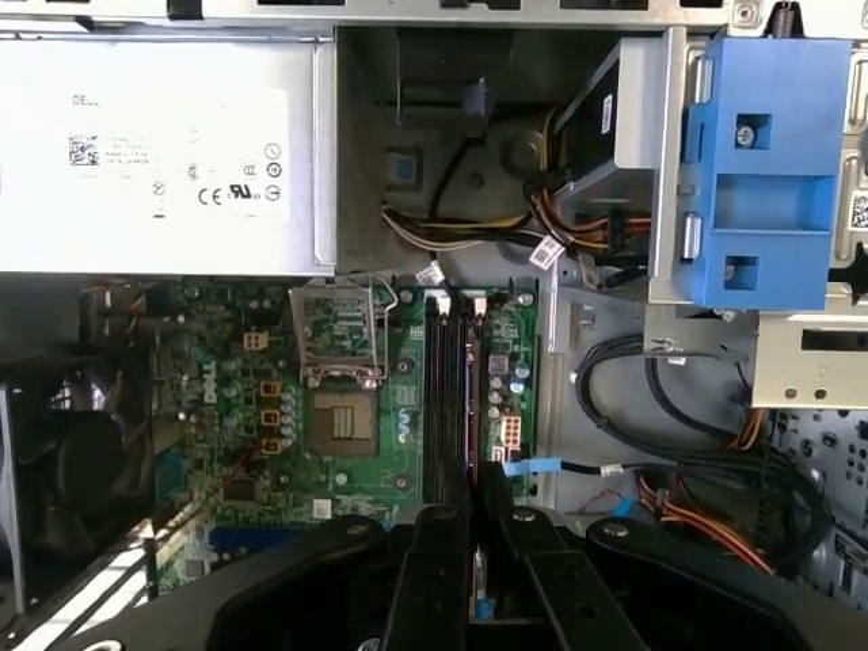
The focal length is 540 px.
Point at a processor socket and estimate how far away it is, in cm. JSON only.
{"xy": [341, 422], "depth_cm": 33.3}
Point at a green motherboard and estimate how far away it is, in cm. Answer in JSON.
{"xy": [219, 368], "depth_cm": 33.1}
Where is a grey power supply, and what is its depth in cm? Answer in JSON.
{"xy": [164, 151], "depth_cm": 17.7}
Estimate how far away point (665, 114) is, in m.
0.17
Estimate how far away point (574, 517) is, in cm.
34.9
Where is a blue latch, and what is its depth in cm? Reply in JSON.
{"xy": [760, 163], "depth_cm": 16.3}
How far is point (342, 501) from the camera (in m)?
0.34
